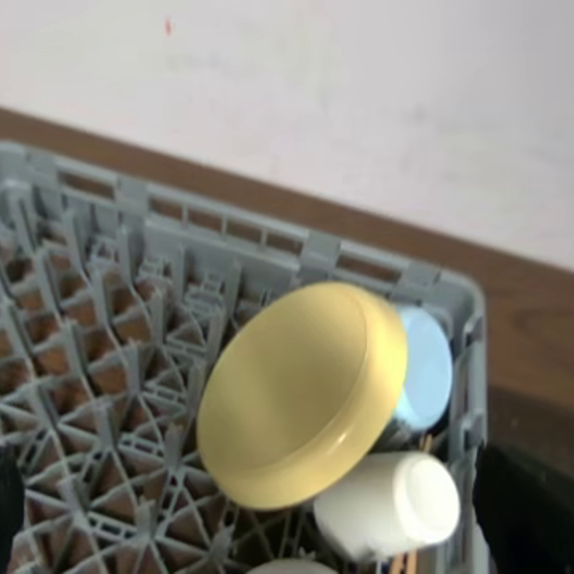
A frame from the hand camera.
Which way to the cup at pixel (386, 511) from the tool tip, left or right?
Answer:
Should be right.
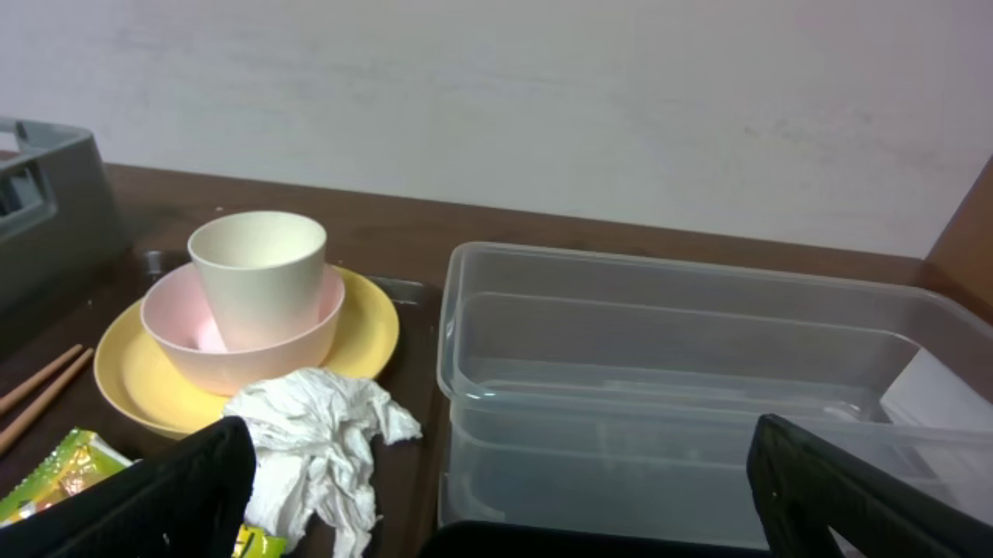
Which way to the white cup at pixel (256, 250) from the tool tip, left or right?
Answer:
Should be left.
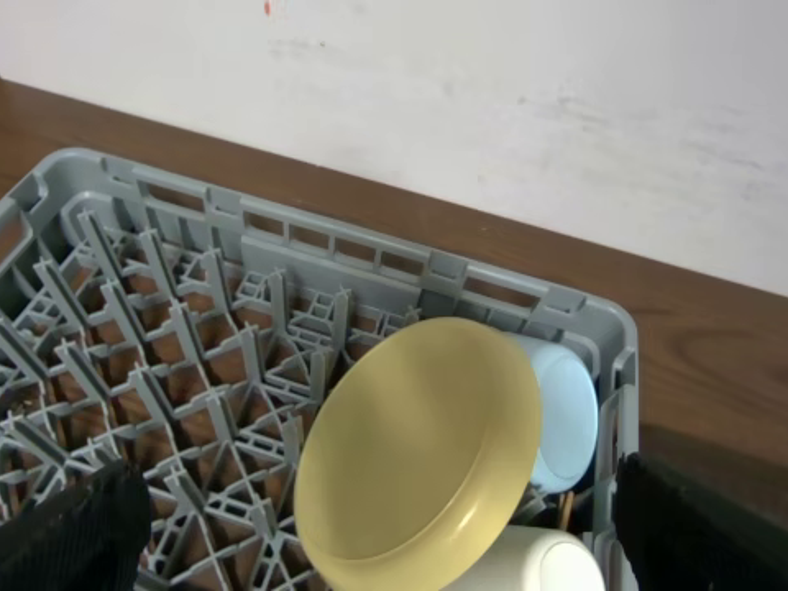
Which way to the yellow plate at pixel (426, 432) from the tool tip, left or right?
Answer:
Should be right.
